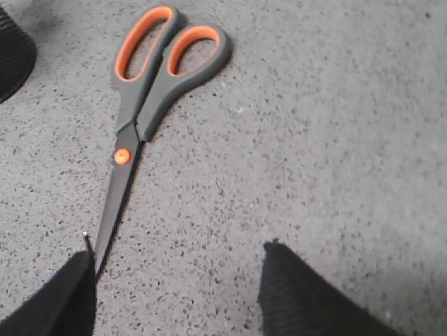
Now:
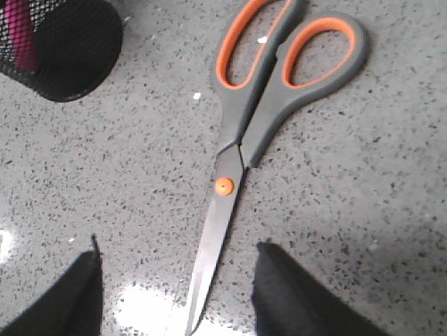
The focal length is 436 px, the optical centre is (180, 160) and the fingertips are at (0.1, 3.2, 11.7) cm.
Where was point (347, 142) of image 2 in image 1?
[219, 114]
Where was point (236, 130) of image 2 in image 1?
[133, 111]
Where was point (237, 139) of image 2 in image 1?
[133, 118]
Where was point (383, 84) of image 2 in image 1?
[243, 72]
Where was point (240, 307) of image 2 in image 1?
[137, 255]
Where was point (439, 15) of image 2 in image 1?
[278, 23]
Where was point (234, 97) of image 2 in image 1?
[130, 87]
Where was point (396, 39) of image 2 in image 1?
[250, 41]
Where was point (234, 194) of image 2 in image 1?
[131, 162]
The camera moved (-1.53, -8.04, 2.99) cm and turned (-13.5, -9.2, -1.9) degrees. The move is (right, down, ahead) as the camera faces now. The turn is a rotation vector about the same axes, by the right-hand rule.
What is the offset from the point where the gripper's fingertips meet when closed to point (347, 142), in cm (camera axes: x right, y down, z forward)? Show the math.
In image 1: (219, 114)
Lens distortion: small
Corrected for the turn = (219, 114) rotated by (13.5, 9.2, 1.9) degrees = (299, 5)
Shift in y = 5 - 142 = -137 px
Pixels from centre = 5 - 160 = -155 px
Depth = (focal length * move down - pixels from centre * move ahead) / shift = (436 * (-8.04) - (-155) * 2.99) / (-137) = (-3505.44 - (-463.45)) / (-137) = -3041.99 / (-137) = 22.2 cm
Right of the camera = (x - centre x) * depth / focal length = (347 - 180) * 22.2 / 436 = 8.5 cm
Down from the camera = (y - centre y) * depth / focal length = (142 - 160) * 22.2 / 436 = -0.9 cm
From the fingertips = (right, down, depth) - fingertips = (8.5, -0.9, 22.2) - (0.1, 3.2, 11.7) = (8.4, -4.1, 10.5) cm
Would the fingertips close on that exact spot? no
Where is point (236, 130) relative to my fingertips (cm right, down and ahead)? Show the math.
In image 1: (133, 111)
Lens distortion: small
Corrected for the turn = (133, 111) rotated by (13.5, 9.2, 1.9) degrees = (206, 2)
Shift in y = 2 - 130 = -128 px
Pixels from centre = 2 - 160 = -158 px
Depth = (focal length * move down - pixels from centre * move ahead) / shift = (436 * (-8.04) - (-158) * 2.99) / (-128) = (-3505.44 - (-472.42)) / (-128) = -3033.02 / (-128) = 23.7 cm
Right of the camera = (x - centre x) * depth / focal length = (236 - 180) * 23.7 / 436 = 3.0 cm
Down from the camera = (y - centre y) * depth / focal length = (130 - 160) * 23.7 / 436 = -1.6 cm
From the fingertips = (right, down, depth) - fingertips = (3.0, -1.6, 23.7) - (0.1, 3.2, 11.7) = (2.9, -4.8, 12.0) cm
Would the fingertips close on that exact spot? no
